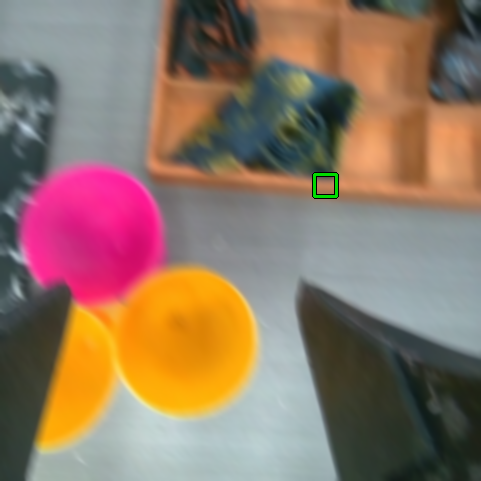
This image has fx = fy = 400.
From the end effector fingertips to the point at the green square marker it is 0.25 meters.
